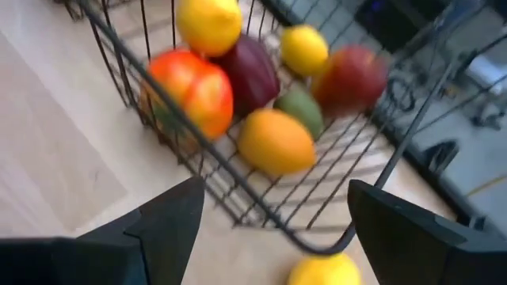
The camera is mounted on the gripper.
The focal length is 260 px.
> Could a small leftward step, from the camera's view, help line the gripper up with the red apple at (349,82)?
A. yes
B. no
B.
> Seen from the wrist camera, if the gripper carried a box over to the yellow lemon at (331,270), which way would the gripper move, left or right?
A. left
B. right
B.
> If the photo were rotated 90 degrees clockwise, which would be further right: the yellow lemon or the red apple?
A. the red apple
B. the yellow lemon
A.
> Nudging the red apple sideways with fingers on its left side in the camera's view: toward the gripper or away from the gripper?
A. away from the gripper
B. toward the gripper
A.
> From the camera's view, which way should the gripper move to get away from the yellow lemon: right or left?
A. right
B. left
B.
